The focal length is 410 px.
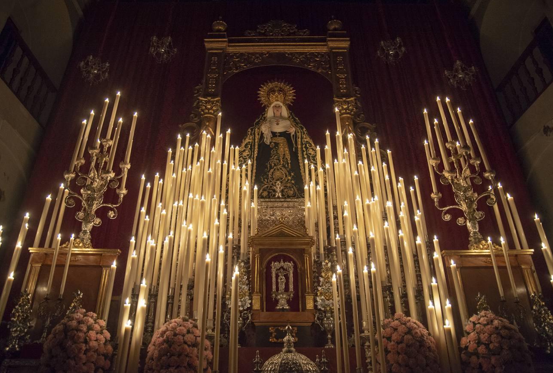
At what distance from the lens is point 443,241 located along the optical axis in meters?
4.99

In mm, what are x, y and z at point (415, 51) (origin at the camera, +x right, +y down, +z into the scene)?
(2275, -2202, 6660)

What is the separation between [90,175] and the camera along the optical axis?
423cm

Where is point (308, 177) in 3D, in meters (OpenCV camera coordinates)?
(0.43, -0.12, 5.41)

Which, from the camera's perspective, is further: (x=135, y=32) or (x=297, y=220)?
(x=135, y=32)

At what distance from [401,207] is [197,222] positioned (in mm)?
1947

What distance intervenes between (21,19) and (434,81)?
20.5 feet

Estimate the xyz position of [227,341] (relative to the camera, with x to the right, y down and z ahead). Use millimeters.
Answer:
(-483, 1512, 3960)

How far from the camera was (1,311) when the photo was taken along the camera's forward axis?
3.30 m

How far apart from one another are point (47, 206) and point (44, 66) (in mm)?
3487

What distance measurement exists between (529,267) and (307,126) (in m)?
3.35

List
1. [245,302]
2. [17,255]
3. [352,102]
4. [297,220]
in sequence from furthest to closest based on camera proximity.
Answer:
[352,102]
[297,220]
[245,302]
[17,255]

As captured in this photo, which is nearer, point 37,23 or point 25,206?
point 25,206

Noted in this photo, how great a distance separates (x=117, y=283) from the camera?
4618mm

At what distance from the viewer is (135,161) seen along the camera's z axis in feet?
18.0

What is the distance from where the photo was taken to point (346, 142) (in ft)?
18.5

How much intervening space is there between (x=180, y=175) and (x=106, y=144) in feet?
2.74

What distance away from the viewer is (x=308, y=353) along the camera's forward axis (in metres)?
3.80

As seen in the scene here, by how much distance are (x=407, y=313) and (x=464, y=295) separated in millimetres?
571

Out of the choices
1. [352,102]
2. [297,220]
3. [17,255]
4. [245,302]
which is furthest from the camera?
[352,102]

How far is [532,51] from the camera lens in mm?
5938

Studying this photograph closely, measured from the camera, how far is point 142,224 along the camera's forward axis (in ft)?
12.4
